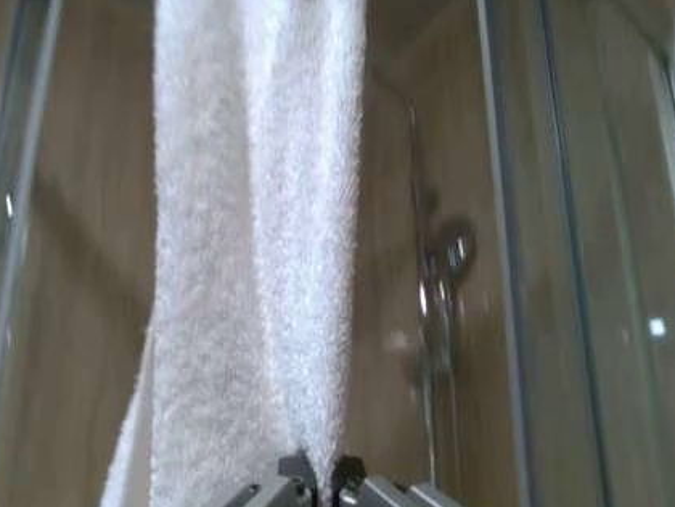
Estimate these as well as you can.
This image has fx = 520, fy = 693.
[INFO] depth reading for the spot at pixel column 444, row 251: 1085 millimeters
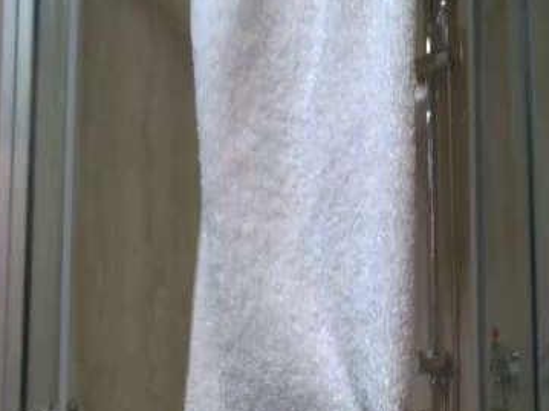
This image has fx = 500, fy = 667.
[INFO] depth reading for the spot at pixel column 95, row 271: 1102 millimeters
